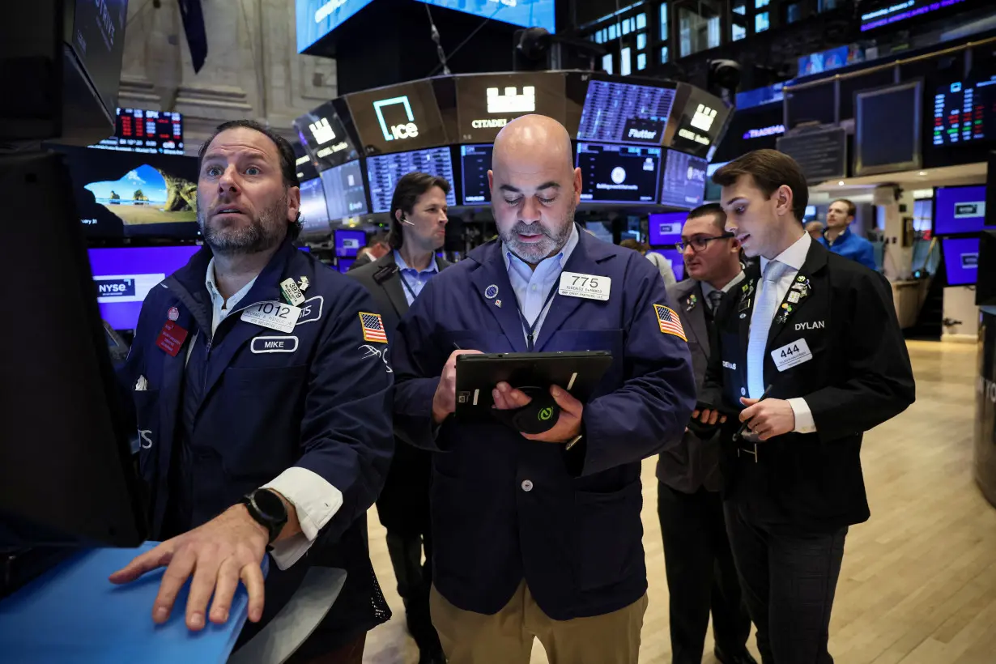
Camera distance of the navy trading jacket at (266, 411)?
Answer: By my estimate, the navy trading jacket at (266, 411) is 1.26 m from the camera.
Estimate depth: the lanyard.
Answer: Along the camera's viewing axis, the lanyard is 1.49 m out.
I'm checking: the eyeglasses further than 0.94 m from the camera?
Answer: yes
How far away does the white shirt cuff at (307, 508) sit from the point where this was shot?
Answer: From where the picture was taken, the white shirt cuff at (307, 508) is about 1.07 m away.
